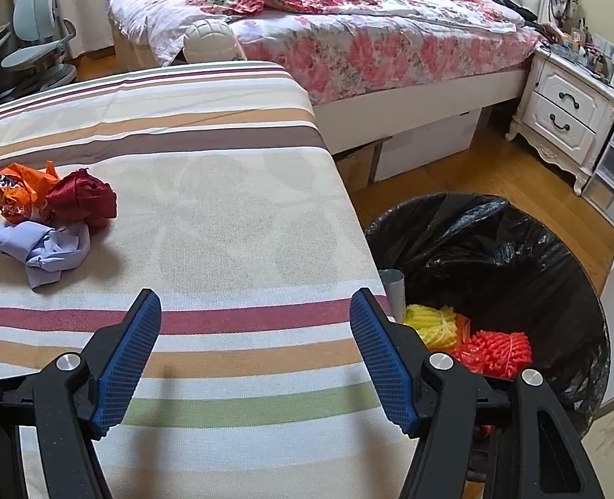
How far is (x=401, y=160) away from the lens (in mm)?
1184

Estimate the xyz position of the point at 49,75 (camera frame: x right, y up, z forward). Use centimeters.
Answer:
(-176.1, 117.7, 159.1)

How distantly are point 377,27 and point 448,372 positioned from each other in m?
0.812

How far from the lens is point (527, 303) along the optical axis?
304 mm

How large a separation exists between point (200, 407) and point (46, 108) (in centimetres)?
34.8

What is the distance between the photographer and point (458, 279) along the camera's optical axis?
1.067ft

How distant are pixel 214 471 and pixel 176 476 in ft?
0.047

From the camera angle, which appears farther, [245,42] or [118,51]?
[118,51]

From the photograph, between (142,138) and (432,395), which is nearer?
(432,395)

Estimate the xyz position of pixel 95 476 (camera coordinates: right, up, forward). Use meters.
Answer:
(-0.033, -0.041, 0.039)

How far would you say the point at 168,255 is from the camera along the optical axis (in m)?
0.159

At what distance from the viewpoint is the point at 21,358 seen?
108 mm

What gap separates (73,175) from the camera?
0.134m

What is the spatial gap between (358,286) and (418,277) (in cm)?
18.4

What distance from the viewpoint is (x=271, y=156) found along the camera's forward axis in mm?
220

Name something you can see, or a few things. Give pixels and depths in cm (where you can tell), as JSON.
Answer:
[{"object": "floral bed", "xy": [338, 21], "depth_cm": 61.2}, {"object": "black-lined bin", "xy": [491, 251], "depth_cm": 31.5}, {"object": "white nightstand", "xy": [568, 114]}, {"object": "orange wrapper", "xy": [15, 190], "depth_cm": 13.0}]

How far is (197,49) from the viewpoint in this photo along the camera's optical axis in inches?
17.72

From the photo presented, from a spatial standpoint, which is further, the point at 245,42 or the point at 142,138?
the point at 245,42
